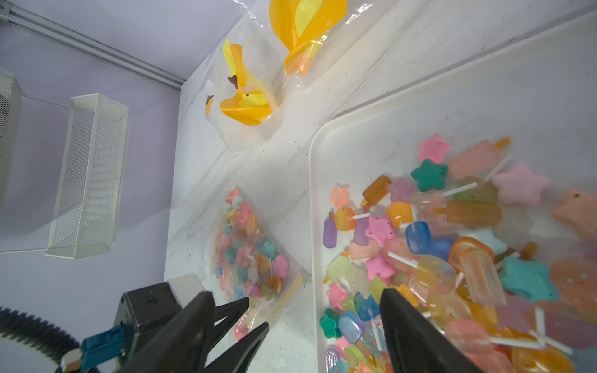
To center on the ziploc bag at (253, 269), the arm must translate left.
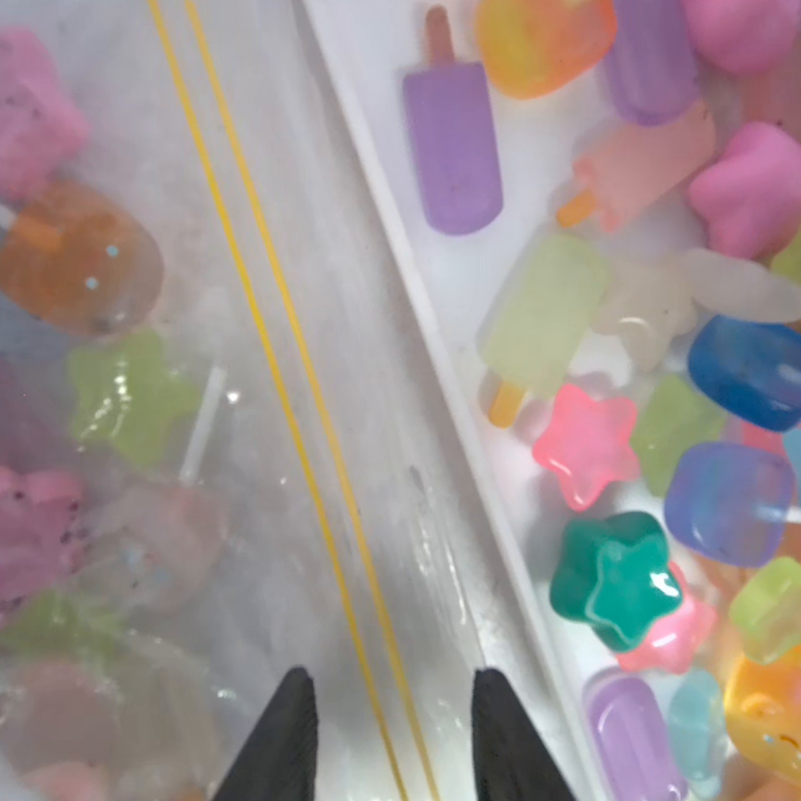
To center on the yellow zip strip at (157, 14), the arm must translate left.
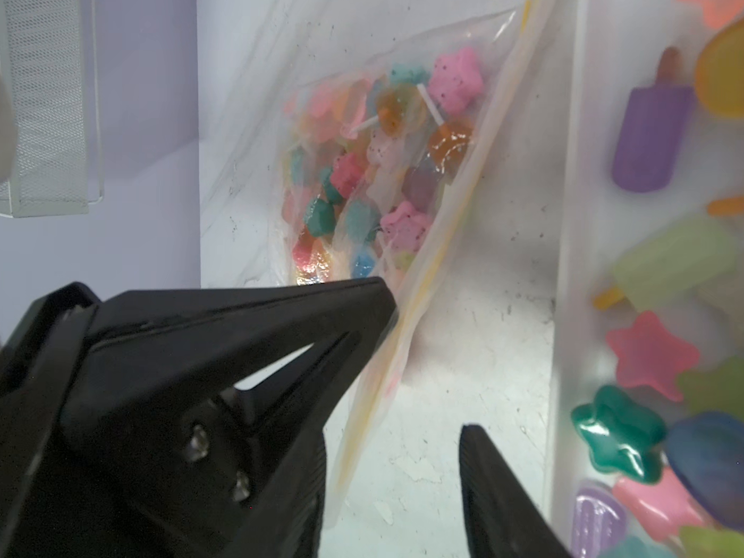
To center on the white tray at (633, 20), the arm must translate right.
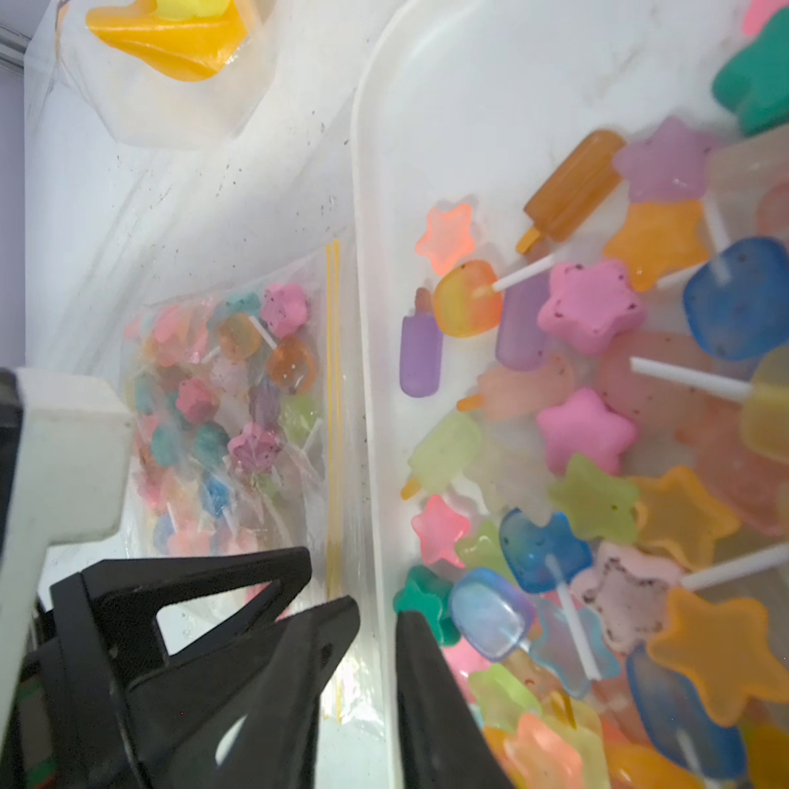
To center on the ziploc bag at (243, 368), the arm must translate left.
